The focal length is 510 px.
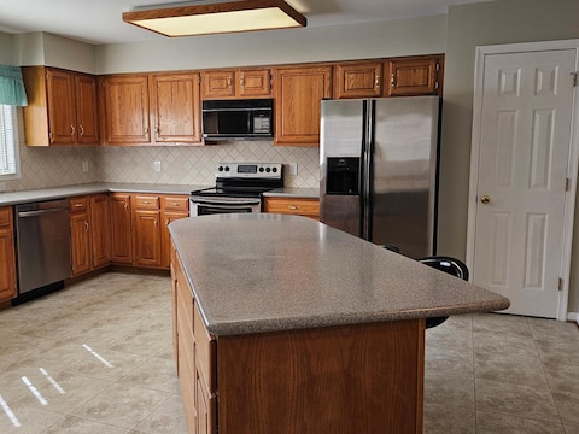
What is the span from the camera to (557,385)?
300 cm

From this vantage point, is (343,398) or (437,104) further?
(437,104)

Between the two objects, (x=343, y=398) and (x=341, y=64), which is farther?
(x=341, y=64)

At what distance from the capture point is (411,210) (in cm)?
406

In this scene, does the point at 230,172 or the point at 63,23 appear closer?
the point at 63,23

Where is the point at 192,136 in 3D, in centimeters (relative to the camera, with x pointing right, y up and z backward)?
(-99, 82, -519)

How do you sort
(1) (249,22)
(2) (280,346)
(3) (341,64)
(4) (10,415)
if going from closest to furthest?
(2) (280,346) < (4) (10,415) < (1) (249,22) < (3) (341,64)

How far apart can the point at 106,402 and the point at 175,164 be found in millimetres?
3359

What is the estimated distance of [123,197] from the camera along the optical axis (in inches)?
204

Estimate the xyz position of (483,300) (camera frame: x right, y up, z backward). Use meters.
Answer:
(0.58, -0.25, -1.58)

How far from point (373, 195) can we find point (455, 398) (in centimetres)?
175

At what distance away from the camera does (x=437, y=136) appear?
3.95 m

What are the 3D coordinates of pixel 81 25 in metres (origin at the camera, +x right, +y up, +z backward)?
(-1.84, 1.69, -4.44)

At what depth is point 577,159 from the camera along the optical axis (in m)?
3.86

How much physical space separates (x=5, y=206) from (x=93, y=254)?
1.21 metres

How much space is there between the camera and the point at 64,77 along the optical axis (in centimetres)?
493

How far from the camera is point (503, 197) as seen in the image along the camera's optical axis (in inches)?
160

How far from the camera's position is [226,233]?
2.66 metres

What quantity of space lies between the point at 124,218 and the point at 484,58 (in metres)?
3.62

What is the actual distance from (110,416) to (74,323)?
151 centimetres

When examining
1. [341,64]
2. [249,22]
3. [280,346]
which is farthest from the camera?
[341,64]

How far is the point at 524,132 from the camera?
13.0 ft

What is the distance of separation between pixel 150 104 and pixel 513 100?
11.1 feet
